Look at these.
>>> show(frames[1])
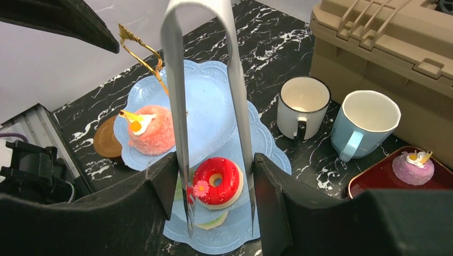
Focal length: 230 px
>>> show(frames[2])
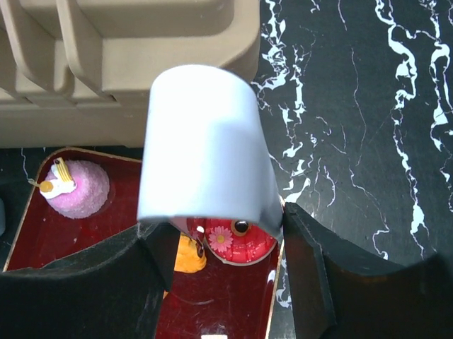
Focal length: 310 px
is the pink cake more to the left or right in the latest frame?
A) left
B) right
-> A
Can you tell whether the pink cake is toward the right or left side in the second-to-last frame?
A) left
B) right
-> A
